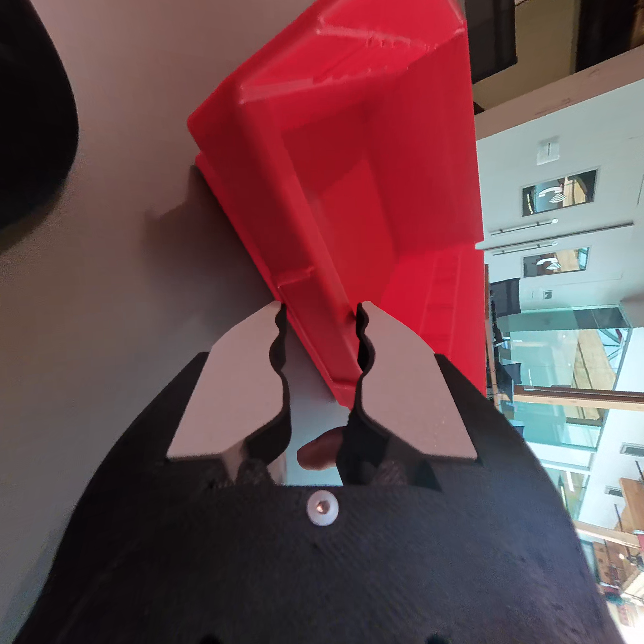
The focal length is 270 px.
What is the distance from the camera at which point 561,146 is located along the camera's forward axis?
3409 millimetres

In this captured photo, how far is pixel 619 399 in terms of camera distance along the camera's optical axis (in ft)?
10.98

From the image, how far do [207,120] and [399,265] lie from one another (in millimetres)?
293

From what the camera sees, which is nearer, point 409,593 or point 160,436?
point 409,593

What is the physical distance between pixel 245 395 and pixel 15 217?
77 millimetres

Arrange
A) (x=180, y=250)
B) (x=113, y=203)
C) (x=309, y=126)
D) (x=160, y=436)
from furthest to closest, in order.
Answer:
1. (x=309, y=126)
2. (x=180, y=250)
3. (x=113, y=203)
4. (x=160, y=436)

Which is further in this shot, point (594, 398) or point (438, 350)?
point (594, 398)

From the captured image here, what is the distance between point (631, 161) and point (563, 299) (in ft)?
6.94

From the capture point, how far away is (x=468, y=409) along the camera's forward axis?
2.92 inches

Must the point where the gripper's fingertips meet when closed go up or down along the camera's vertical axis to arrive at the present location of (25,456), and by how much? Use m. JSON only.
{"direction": "down", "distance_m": 0.046}

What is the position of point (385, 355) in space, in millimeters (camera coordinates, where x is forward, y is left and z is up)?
(92, -22, -11)

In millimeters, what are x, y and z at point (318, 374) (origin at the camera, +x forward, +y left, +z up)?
(201, 3, -39)

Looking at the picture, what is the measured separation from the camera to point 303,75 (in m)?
0.11

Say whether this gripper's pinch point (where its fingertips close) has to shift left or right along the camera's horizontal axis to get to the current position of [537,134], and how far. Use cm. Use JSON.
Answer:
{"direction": "right", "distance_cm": 272.2}

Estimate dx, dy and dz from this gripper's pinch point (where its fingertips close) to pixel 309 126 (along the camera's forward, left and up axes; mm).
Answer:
(50, 9, 133)

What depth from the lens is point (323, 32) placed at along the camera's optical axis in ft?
0.28

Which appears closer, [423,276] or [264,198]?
[264,198]

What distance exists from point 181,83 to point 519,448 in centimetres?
18.5

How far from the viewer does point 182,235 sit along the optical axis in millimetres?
118

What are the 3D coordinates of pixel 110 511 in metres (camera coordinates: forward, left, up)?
(0.052, 0.041, -0.037)

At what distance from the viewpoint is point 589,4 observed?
4.05 metres

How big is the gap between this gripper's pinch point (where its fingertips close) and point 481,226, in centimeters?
27.1

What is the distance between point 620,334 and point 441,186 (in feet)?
19.17

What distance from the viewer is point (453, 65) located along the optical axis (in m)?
0.24

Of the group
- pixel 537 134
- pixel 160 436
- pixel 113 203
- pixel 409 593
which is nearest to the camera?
pixel 409 593

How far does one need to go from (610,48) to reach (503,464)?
7.46 metres

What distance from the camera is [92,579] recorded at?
0.04 meters
